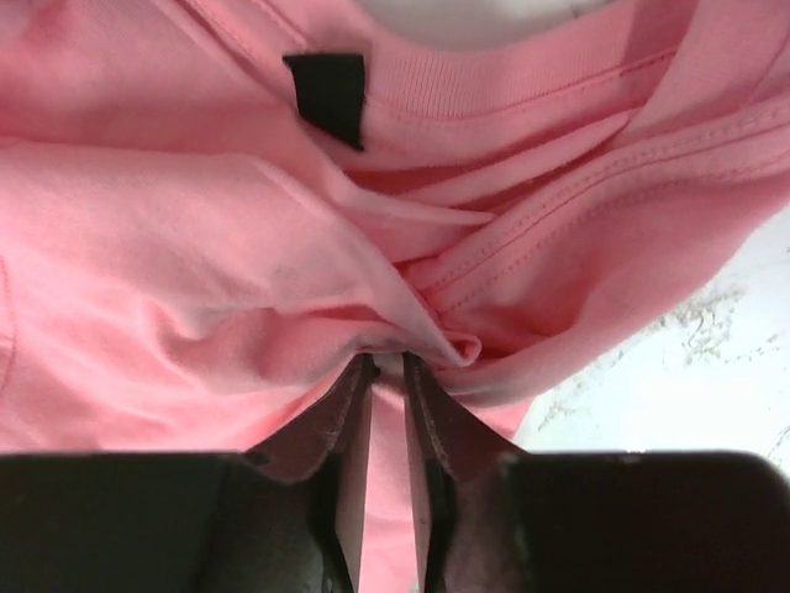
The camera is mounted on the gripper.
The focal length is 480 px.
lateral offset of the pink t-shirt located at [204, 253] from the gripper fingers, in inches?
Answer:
left: 1.8 in
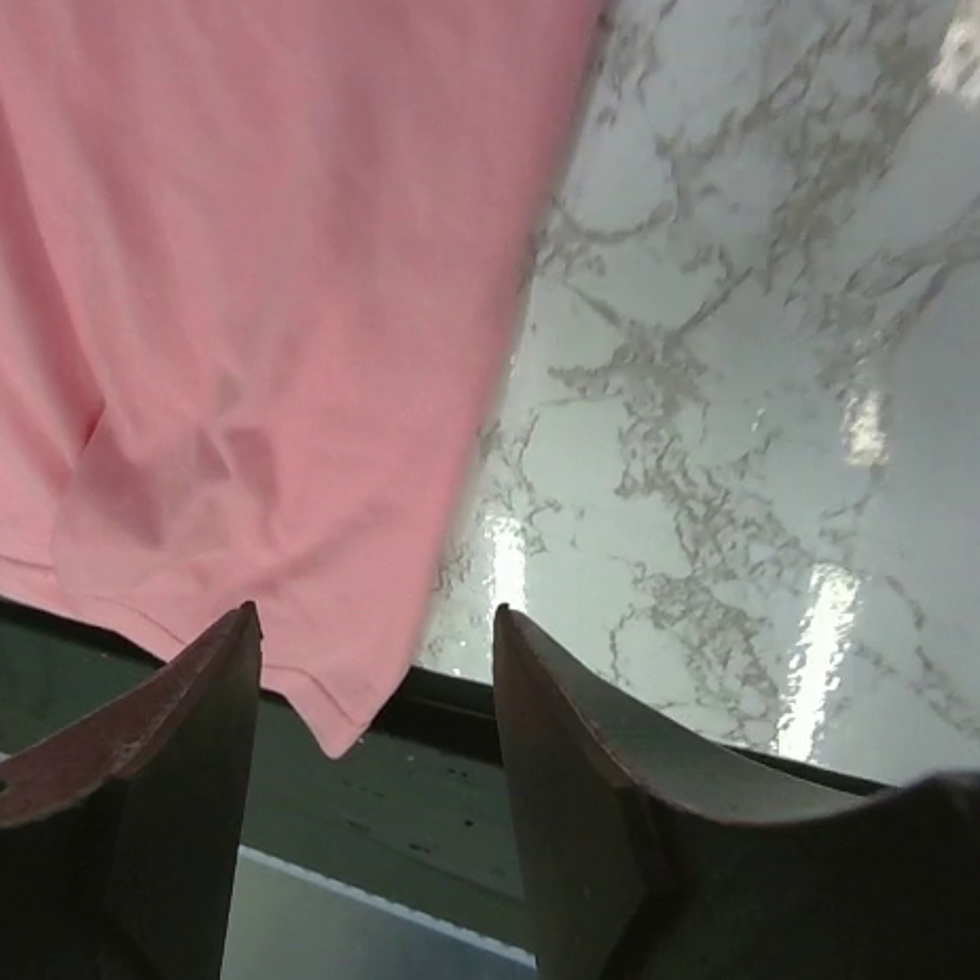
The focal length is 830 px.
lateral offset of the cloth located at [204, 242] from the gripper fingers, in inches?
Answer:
left: 1.7 in
